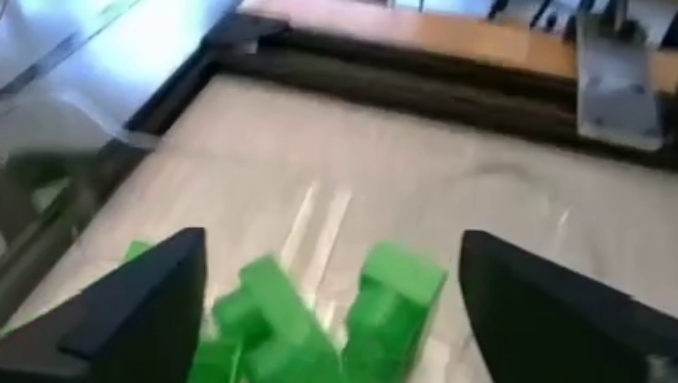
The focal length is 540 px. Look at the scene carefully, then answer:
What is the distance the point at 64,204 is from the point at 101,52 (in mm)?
1921

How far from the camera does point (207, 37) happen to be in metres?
0.442

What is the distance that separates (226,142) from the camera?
0.377 meters

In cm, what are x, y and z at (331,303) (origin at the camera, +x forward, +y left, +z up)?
(29.5, 0.5, -5.9)

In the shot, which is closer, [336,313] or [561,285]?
[561,285]

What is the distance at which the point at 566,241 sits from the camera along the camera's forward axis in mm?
340

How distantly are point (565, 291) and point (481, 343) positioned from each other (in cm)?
2.3

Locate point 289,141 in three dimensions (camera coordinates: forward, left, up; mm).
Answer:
(384, 36, 36)

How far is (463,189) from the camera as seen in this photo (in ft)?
1.196

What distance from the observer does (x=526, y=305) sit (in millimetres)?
82

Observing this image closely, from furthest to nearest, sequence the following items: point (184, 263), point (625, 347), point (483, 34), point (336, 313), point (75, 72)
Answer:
point (75, 72) → point (483, 34) → point (336, 313) → point (184, 263) → point (625, 347)

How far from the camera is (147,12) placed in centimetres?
221.9

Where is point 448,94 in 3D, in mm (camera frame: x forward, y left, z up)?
(421, -81, 74)

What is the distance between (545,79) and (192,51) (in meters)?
0.281

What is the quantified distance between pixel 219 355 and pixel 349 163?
0.601ft

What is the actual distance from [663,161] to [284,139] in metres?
0.253

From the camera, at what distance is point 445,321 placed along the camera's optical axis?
29.4cm

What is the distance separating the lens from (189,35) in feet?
6.905

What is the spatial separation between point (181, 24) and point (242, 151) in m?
2.006

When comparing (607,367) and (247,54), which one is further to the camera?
(247,54)

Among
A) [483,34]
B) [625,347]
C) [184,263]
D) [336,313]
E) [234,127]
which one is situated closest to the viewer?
[625,347]

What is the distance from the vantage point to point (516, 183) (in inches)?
14.65

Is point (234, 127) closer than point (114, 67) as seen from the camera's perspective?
Yes
